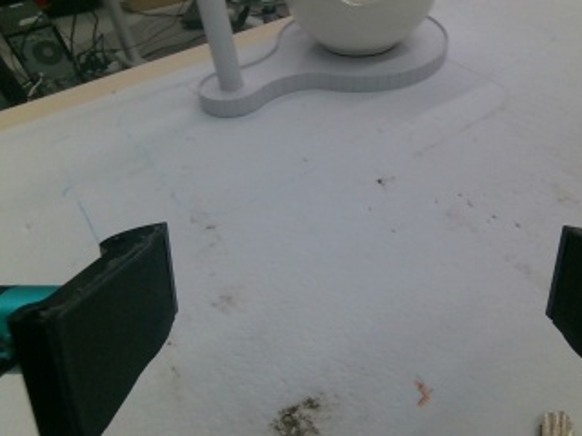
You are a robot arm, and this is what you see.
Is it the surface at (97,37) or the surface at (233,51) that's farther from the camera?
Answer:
surface at (97,37)
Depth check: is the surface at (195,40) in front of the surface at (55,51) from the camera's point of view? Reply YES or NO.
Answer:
NO
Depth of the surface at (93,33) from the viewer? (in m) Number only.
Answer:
2.05
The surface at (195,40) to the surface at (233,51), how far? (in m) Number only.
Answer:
1.84
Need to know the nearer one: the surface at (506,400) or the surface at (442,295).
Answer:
surface at (506,400)
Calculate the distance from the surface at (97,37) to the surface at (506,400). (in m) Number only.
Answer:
2.33
